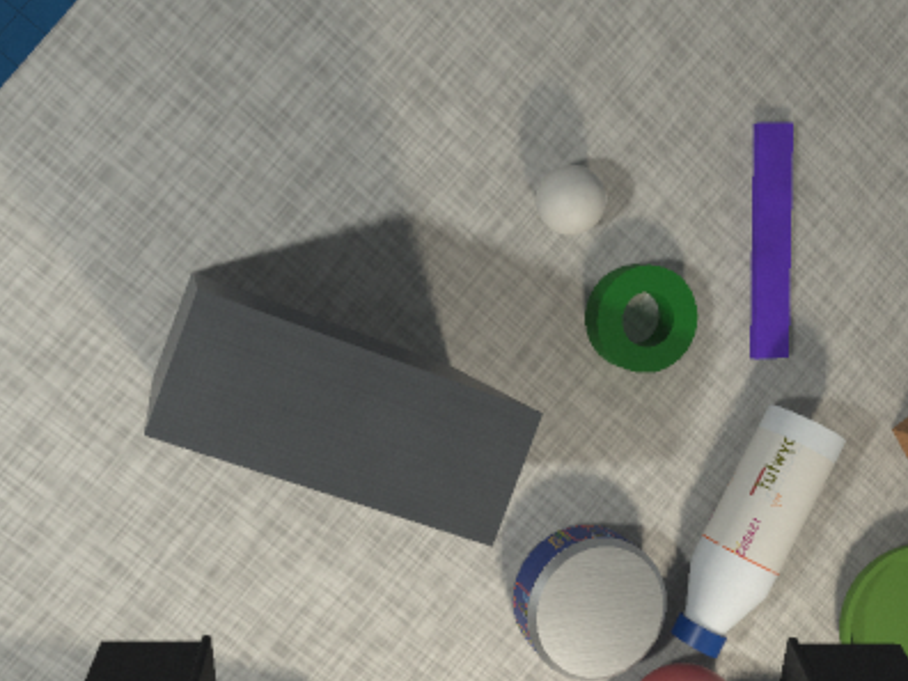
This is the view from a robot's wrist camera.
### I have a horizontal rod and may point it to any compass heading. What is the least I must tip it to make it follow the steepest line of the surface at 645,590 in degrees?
Roughly 1 degree.

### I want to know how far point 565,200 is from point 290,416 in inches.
Roughly 8.6 in.

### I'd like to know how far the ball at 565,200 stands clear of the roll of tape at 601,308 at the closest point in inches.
Roughly 1.3 in.

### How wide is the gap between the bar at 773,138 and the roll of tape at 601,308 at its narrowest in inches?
Roughly 1.8 in.

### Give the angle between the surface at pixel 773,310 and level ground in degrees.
Roughly 0 degrees.

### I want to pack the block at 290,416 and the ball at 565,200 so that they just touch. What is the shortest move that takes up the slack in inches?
Roughly 3.7 in.

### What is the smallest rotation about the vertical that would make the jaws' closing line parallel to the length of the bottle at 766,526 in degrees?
Roughly 62 degrees.

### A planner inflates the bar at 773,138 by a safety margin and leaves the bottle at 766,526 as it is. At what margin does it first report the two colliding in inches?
Roughly 1.1 in.

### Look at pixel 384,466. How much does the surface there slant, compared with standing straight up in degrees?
Roughly 90 degrees.

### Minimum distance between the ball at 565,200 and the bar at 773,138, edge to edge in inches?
Roughly 4.1 in.

